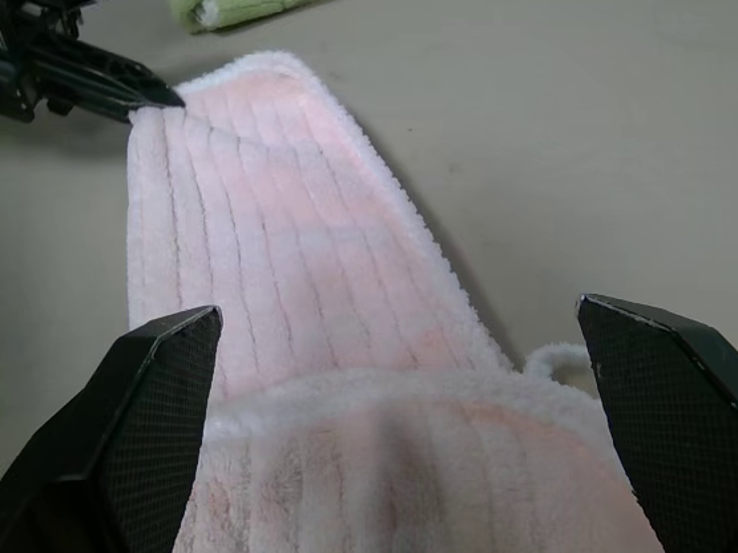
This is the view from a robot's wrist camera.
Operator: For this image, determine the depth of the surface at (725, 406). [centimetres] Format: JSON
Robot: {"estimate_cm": 6.4}
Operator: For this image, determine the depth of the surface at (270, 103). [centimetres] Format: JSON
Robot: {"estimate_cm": 28.3}
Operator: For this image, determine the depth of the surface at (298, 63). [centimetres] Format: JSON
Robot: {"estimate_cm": 29.9}
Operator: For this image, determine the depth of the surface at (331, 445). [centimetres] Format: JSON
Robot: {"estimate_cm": 13.8}
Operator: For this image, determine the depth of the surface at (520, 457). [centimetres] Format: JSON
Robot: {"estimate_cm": 13.1}
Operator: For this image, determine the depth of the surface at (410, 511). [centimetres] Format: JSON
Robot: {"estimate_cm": 12.5}
